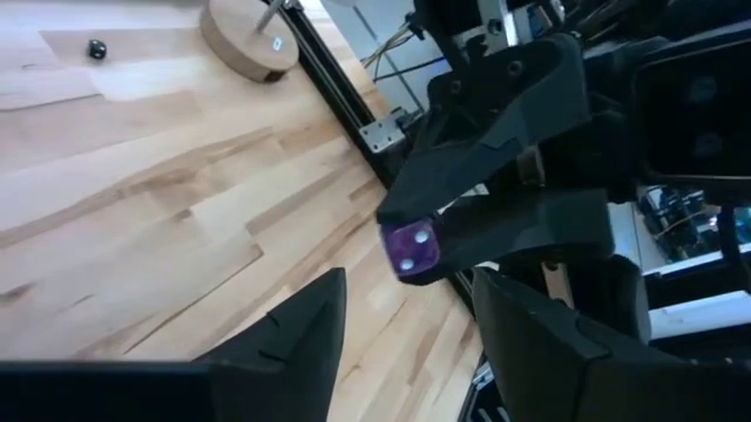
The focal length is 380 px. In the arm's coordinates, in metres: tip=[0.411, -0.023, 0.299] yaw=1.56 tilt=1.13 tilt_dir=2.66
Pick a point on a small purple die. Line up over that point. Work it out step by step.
Small purple die: pixel (410, 249)
Spot straight below the gripper: (413, 280)
Error right in the picture ≈ -0.009 m
Error up in the picture ≈ 0.004 m
Picture right, in the arm's axes = (cos(yaw), sin(yaw)) = (cos(1.56), sin(1.56)) = (0.011, 1.000)
Picture up, in the arm's axes = (-sin(yaw), cos(yaw)) = (-1.000, 0.011)
Move = error right * picture right + error up * picture up = -0.009 * (0.011, 1.000) + 0.004 * (-1.000, 0.011) = (-0.004, -0.009) m
New position = tip + move = (0.411, -0.023) + (-0.004, -0.009) = (0.407, -0.032) m
Distance to move = sqrt((-0.004)^2 + (-0.009)^2) = 0.010 m
Lined up to begin with (within 0.02 m)? 0.010 < 0.02, so yes
